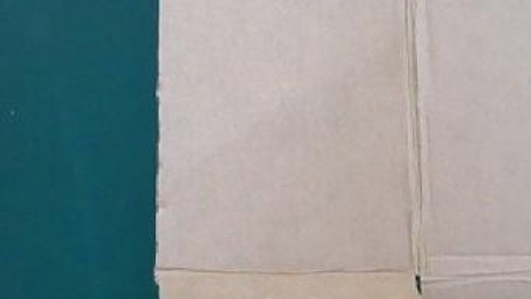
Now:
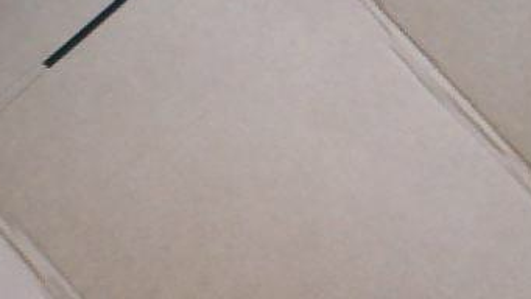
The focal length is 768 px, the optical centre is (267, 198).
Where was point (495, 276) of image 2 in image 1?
out of view
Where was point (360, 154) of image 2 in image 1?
out of view
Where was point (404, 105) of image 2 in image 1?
out of view
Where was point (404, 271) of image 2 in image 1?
out of view
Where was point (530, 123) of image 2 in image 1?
out of view
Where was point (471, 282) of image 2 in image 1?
out of view
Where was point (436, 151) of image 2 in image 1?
out of view
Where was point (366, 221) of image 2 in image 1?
out of view
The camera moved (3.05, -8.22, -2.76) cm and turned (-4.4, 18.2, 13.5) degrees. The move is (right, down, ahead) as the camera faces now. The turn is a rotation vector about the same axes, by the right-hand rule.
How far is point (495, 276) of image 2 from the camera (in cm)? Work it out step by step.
Same point in image 1: out of view, so can't triangulate
Depth by eye ≈ 29.9 cm
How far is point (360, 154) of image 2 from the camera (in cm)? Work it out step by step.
Same point in image 1: out of view, so can't triangulate
Depth by eye ≈ 30.8 cm
